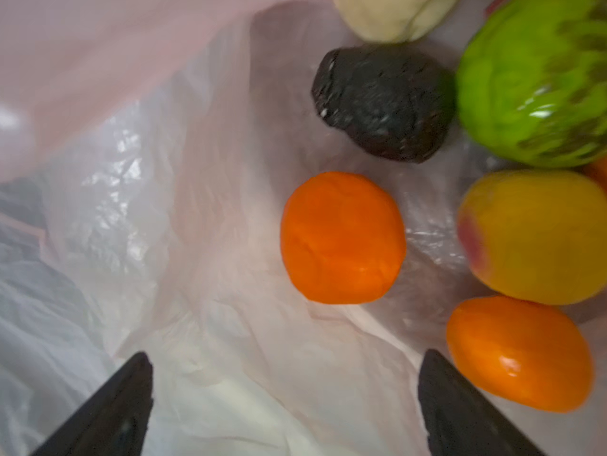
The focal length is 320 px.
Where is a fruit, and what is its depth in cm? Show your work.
Pixel: (342, 238)
Edge pixels: (280, 238), (405, 238)
Size in the image = 405 − 280 = 125 px
Actual size ≈ 6.8 cm
Distance from the camera = focal length × actual size / size in the image = 320 × 6.8 / 125 = 17.4 cm
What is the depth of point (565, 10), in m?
0.128
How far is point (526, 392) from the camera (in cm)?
14.8
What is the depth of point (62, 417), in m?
0.304
